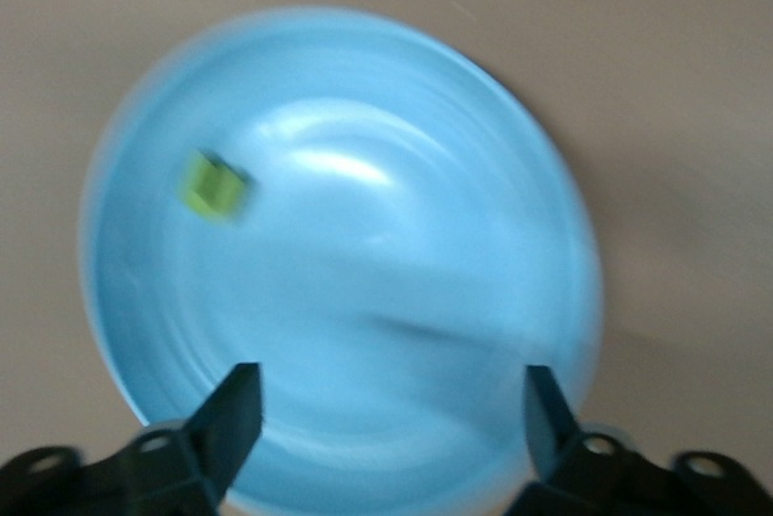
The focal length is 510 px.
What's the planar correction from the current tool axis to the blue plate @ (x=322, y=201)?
Left by 0.032 metres, up by 0.060 metres
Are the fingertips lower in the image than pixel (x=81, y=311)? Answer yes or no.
Yes
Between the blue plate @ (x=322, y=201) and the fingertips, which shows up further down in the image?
The fingertips
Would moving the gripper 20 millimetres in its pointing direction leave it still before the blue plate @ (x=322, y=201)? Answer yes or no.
Yes
